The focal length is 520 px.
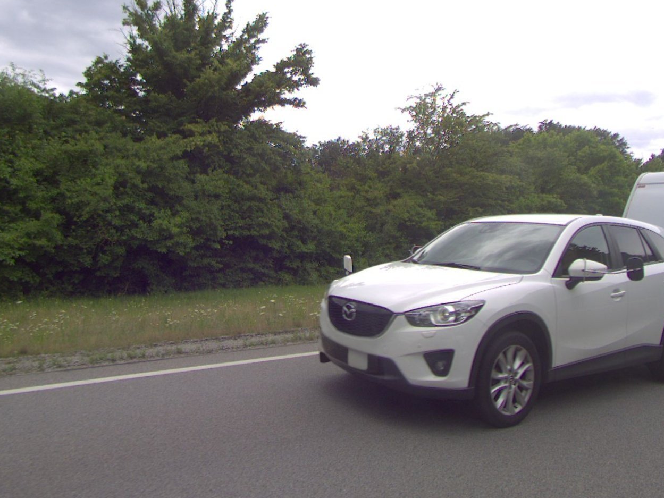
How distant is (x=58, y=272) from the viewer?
14970 millimetres

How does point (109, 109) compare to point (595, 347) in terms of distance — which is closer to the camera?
point (595, 347)

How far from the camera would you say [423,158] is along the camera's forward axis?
26.4 metres

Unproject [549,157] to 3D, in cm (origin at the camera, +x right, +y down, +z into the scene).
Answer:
(1415, -583, 3561)

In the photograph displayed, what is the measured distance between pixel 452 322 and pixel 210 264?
42.3 ft

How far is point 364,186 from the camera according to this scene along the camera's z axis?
24.2 metres

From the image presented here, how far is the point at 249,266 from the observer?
18.2m

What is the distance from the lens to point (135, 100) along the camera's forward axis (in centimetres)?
1912

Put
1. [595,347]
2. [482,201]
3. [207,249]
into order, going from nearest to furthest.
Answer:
[595,347]
[207,249]
[482,201]

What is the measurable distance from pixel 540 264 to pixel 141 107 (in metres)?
18.3

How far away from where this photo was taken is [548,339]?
190 inches

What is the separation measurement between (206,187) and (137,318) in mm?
6597

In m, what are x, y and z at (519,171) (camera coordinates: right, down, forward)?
(10.00, -4.05, 29.22)

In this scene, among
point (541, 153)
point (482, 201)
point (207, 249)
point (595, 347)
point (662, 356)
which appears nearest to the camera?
point (595, 347)

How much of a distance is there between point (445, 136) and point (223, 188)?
42.1ft

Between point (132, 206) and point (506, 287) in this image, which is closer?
point (506, 287)

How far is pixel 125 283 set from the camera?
1553cm

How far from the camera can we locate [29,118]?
15423 millimetres

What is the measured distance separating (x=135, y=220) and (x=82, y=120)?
6018mm

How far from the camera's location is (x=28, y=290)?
43.8ft

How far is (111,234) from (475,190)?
20101mm

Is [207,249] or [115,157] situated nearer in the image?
[115,157]

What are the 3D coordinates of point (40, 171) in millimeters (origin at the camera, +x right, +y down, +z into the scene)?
(-8549, -2173, 14523)
